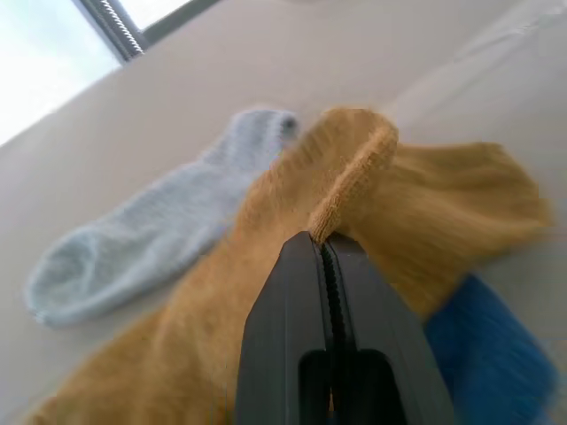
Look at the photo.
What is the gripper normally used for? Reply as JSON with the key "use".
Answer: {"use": "grasping and moving objects"}
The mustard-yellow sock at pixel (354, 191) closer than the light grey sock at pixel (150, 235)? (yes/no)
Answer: yes
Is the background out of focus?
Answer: Yes, it's blurry.
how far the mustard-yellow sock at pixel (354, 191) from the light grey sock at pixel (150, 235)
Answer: ~15.7 centimeters
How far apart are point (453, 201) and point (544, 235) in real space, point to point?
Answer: Just about 3.7 centimeters.
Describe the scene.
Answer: A dark two-fingered gripper is pinching a mustard-yellow piece of fabric. A pale grey-blue, sock-like item lies to the left and a darker blue piece of fabric is at the lower right. They are on a plain, light greyish-beige surface.
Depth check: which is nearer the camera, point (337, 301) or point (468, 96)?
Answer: Point (337, 301) is closer.
